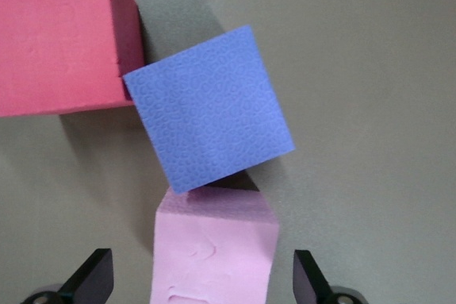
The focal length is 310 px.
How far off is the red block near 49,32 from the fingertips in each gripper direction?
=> 3 inches left, 5 inches up and 1 inch back
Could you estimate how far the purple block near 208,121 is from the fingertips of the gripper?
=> 3 inches
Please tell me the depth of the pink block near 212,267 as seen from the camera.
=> 6 inches
